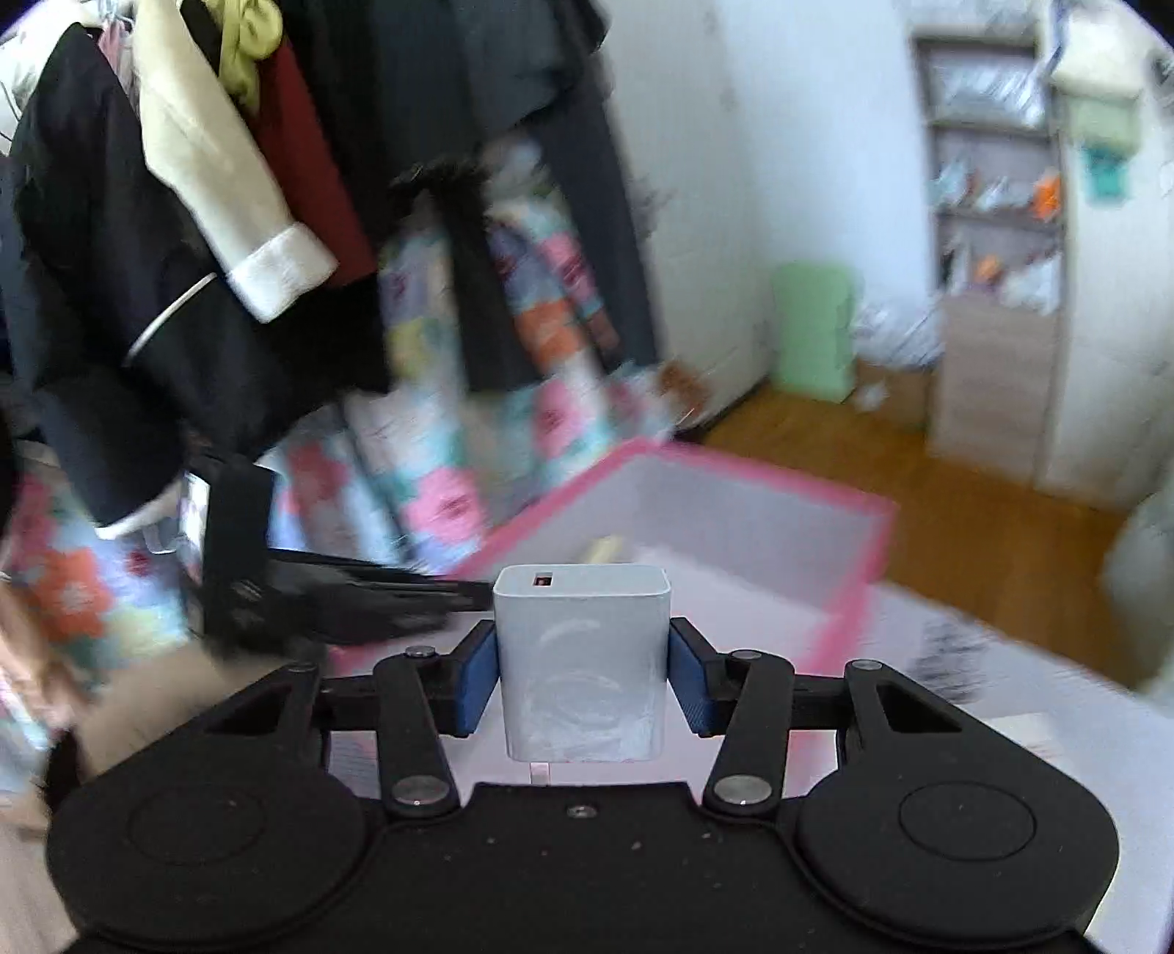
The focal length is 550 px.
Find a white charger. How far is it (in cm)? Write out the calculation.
Location: (584, 661)
Opposite edges: (500, 663), (666, 663)
Apparent span = 666 - 500 = 166 px
True span ≈ 3.9 cm
Distance from the camera = focal length × true span / apparent span = 550 × 3.9 / 166 = 12.9 cm
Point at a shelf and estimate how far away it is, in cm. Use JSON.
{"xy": [991, 221], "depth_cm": 122.7}
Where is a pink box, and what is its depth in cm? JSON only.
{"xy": [734, 507], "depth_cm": 37.4}
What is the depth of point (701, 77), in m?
1.545
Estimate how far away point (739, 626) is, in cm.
38.4
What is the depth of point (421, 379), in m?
0.839
